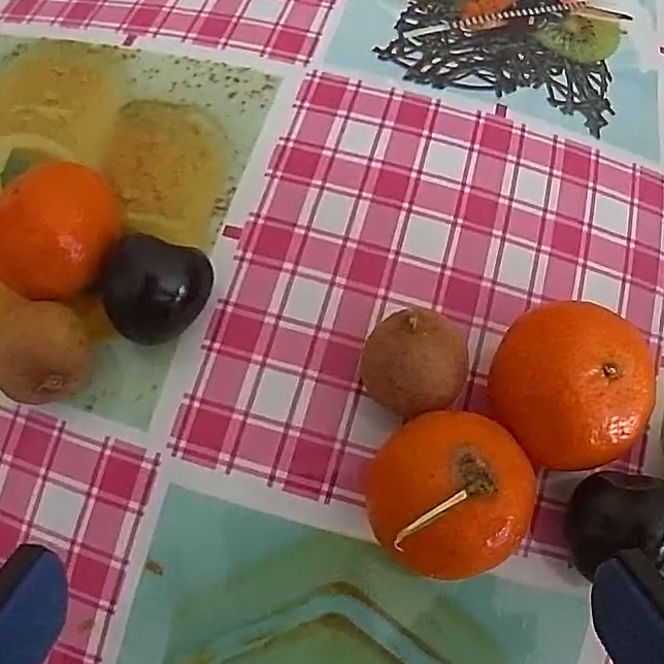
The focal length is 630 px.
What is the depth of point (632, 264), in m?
0.17
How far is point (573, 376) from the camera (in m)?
0.13
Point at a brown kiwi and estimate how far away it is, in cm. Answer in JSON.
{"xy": [413, 361], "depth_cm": 13.8}
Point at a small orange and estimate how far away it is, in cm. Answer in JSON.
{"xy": [573, 379], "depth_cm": 12.7}
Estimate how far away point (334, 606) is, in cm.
14.4
